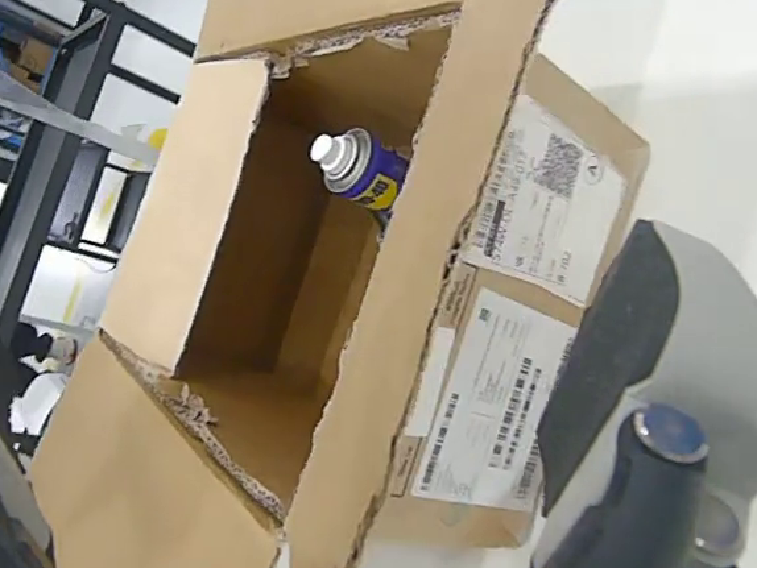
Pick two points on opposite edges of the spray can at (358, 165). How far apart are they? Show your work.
Real span ≈ 4.3 cm
Edge pixels: (340, 195), (375, 139)
Apparent span = √((375 − 340)² + (195 − 139)²) = 66 px
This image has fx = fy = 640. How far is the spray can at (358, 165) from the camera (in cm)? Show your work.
Depth = focal length × real span / apparent span = 640 × 4.3 / 66 = 41.7 cm
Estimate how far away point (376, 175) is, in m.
0.41
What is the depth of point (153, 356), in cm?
43.4
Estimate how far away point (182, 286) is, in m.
0.43
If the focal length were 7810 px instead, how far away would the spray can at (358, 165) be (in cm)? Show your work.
Depth = focal length × real span / apparent span = 7810 × 4.3 / 66 = 508.8 cm
